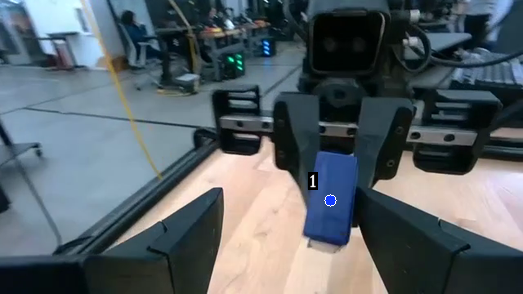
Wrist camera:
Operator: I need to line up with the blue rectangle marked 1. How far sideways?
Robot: 1.5 centimeters right
